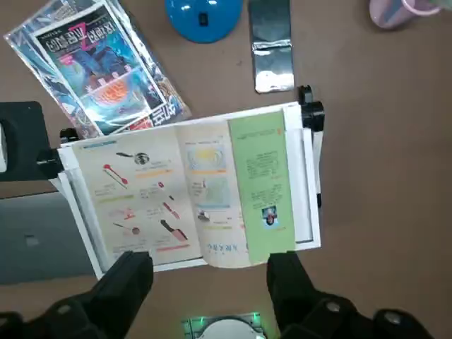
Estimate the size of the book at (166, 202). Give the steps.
True span ~ 33.2 cm
Edge pixels: (95, 214), (289, 183)
Apparent span = sqrt((289 - 95)**2 + (214 - 183)**2) = 196 px
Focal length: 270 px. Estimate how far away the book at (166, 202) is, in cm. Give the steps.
Distance = focal length * true span / apparent span = 270 * 33.2 / 196 = 45.7 cm
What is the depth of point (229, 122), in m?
0.40
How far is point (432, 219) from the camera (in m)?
0.61
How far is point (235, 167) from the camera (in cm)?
41.4
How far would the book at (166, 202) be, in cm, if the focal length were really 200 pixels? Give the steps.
Distance = focal length * true span / apparent span = 200 * 33.2 / 196 = 33.9 cm
